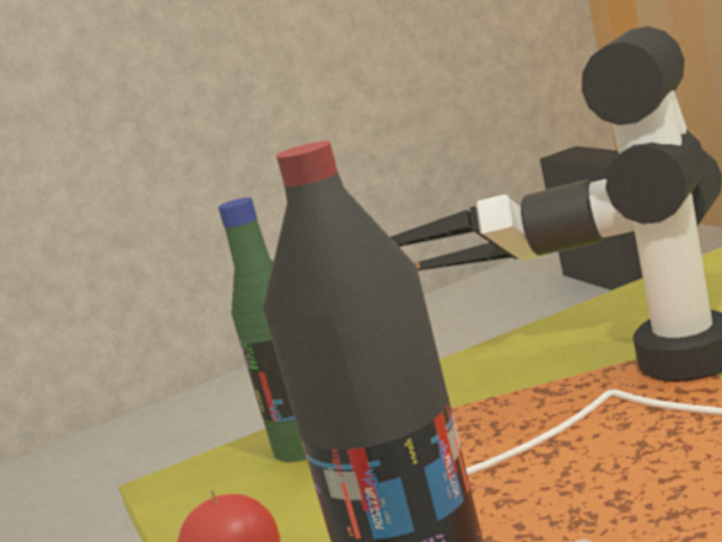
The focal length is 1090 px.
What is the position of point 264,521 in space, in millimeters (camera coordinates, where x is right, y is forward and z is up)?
(-67, 761, -175)

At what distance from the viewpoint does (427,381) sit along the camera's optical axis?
59.0cm

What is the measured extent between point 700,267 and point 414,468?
0.428m

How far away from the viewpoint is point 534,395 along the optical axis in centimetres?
96.8

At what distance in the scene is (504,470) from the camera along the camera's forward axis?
850mm

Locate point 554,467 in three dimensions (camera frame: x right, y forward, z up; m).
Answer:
(0.148, 0.834, -0.150)

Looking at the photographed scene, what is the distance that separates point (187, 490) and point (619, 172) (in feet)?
1.507

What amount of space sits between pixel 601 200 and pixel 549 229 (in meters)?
0.051

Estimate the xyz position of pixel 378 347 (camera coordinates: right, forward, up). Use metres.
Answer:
(0.009, 0.569, -0.040)

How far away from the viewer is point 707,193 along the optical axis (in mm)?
928

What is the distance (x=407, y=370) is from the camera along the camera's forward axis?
0.579 metres

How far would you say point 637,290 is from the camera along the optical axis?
115.9 centimetres

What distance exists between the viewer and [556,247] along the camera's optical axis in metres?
0.990

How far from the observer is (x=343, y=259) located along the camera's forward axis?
56.6cm

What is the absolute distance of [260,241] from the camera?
927 millimetres
